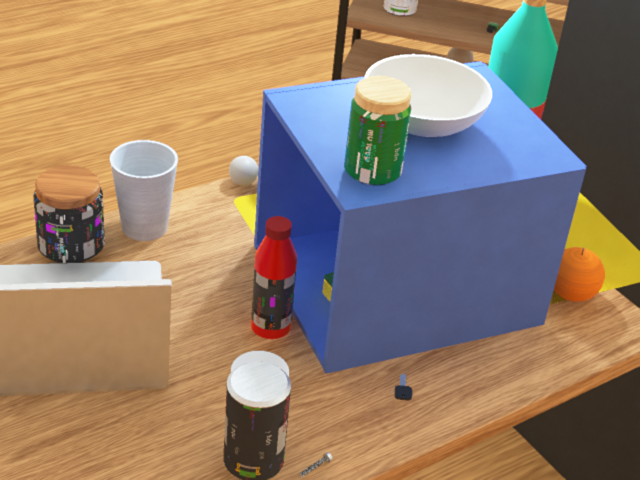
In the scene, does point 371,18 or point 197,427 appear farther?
point 371,18

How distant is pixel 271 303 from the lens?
1.384m

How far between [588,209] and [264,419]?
0.725 meters

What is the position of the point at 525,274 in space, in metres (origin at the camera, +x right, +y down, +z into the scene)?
(0.250, 0.042, 1.409)

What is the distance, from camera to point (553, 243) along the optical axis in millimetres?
1394

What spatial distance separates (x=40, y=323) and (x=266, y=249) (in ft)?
0.930

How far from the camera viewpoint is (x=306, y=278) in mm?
1503

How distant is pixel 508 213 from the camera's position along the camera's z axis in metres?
1.332

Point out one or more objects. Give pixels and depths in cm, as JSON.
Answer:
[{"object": "ball", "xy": [243, 170], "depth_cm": 164.3}, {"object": "jar", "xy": [378, 130], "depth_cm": 122.4}]

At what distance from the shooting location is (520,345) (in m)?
1.449

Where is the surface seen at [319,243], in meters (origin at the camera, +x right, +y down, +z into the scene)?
(-0.001, 0.005, 1.564)

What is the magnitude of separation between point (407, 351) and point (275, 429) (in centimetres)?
27.3

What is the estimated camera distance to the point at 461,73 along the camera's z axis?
141.3 cm

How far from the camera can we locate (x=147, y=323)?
1.221 m

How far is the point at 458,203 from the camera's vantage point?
129.1 centimetres

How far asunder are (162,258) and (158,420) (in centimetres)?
29.0

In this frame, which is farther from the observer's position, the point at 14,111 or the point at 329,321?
the point at 14,111

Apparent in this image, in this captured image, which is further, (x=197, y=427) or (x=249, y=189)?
(x=249, y=189)
